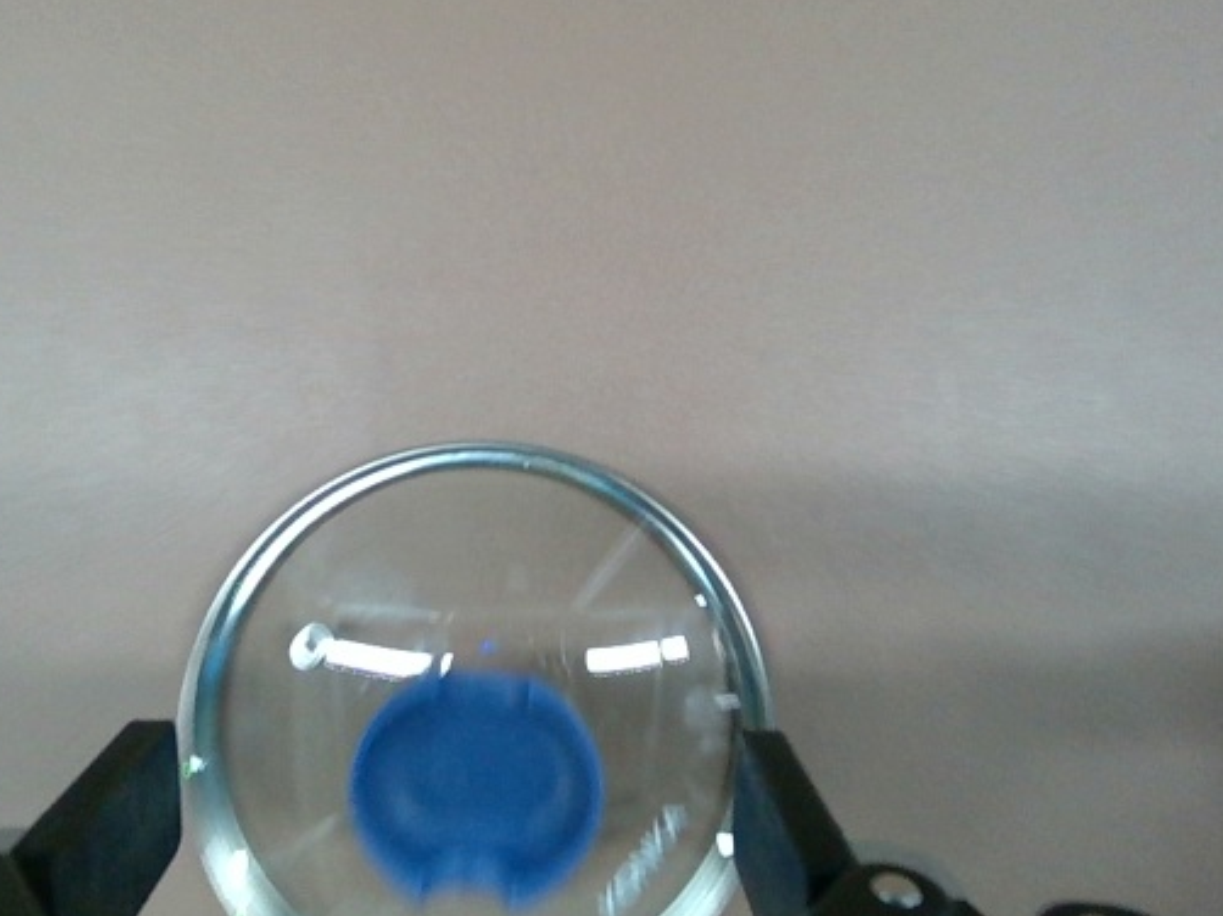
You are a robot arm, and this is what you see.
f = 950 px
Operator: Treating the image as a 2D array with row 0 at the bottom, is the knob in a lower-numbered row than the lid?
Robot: yes
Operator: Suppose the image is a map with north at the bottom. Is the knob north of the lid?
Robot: yes
